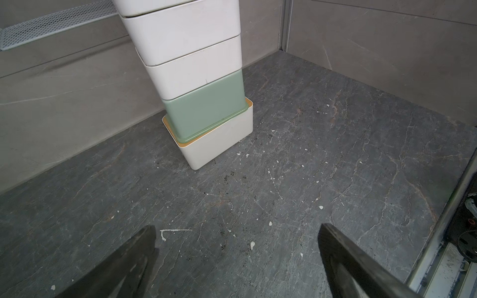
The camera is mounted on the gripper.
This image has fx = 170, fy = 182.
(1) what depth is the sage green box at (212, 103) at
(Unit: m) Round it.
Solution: Somewhere near 0.35m.
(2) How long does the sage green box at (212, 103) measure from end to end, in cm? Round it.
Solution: 18cm, roughly.
